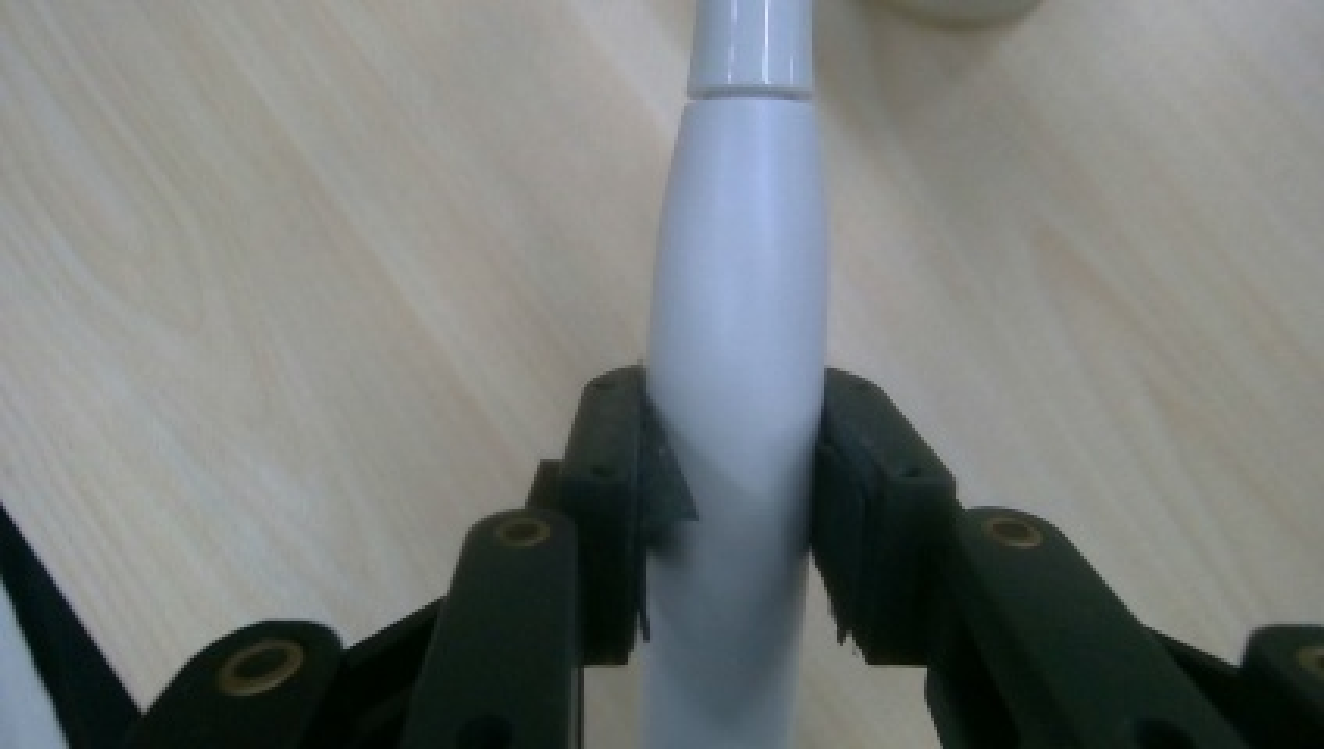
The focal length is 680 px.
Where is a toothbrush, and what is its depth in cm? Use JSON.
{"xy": [738, 326], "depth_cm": 8.4}
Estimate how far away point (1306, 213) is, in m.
0.185
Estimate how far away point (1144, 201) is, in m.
0.184
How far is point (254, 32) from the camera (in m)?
0.177
